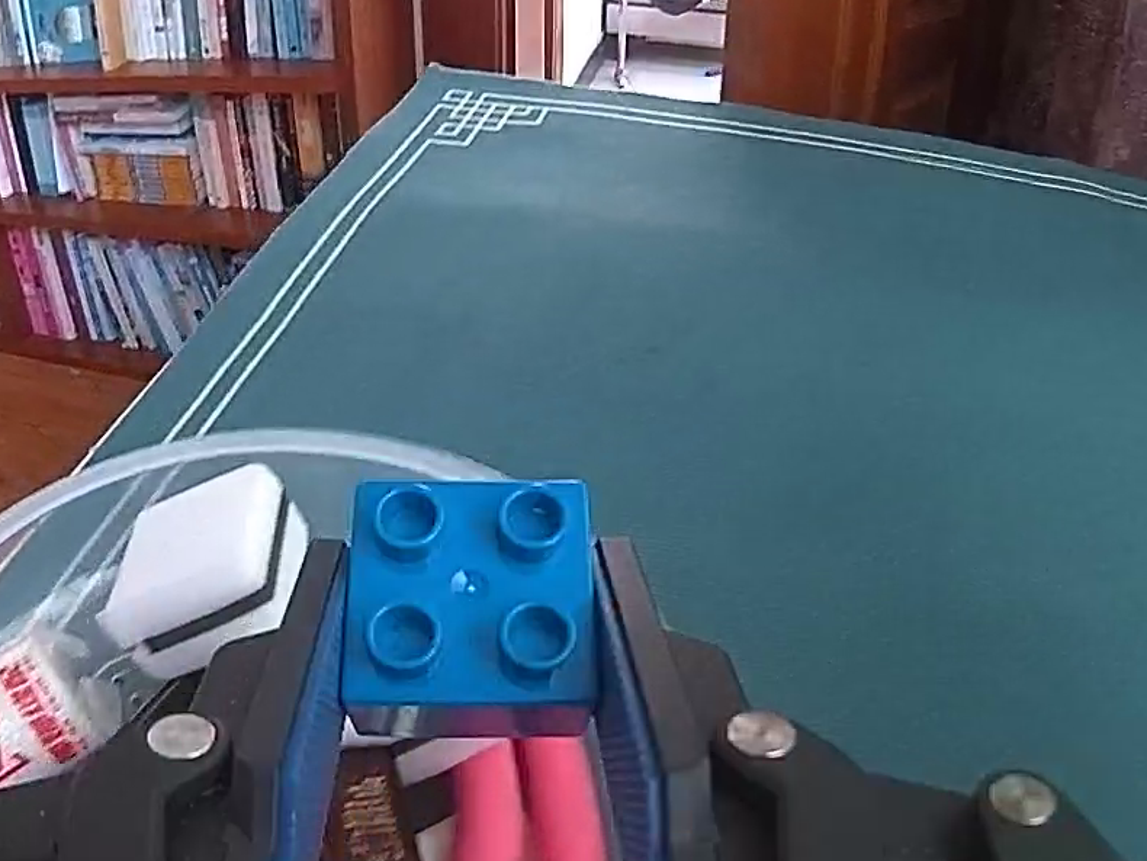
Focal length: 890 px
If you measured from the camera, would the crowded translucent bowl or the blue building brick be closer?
the blue building brick
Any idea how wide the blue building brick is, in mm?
30 millimeters
